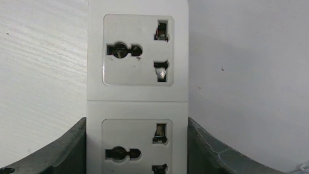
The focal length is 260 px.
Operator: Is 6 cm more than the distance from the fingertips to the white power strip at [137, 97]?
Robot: yes
